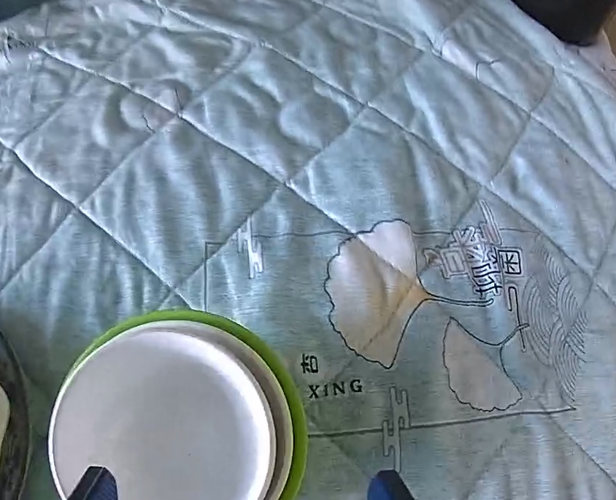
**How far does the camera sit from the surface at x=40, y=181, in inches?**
11.9 in from the camera.

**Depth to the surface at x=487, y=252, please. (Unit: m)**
Estimated at 0.279 m.

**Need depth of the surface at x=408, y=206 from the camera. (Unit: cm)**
Roughly 29.2 cm from the viewpoint.

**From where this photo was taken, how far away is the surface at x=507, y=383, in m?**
0.245 m.

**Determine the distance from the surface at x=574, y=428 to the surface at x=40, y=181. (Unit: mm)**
About 416 mm, straight-line.

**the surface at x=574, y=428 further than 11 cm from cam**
yes

